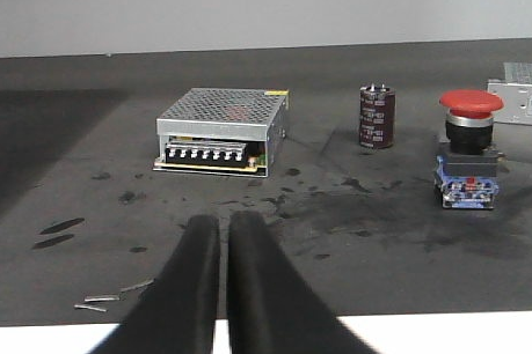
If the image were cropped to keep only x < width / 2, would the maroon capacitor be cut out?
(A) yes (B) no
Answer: A
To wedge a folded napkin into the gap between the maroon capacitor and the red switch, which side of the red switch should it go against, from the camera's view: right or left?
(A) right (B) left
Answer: B
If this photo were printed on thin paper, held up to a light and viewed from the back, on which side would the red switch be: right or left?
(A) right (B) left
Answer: B
